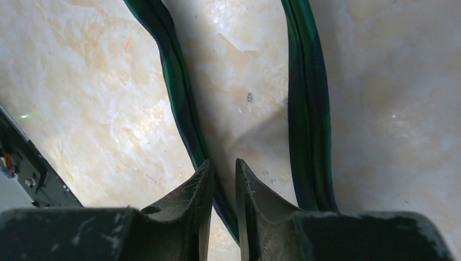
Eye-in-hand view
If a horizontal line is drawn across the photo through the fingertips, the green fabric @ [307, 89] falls above it.
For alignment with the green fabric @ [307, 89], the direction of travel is right.
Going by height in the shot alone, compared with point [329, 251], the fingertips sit higher.
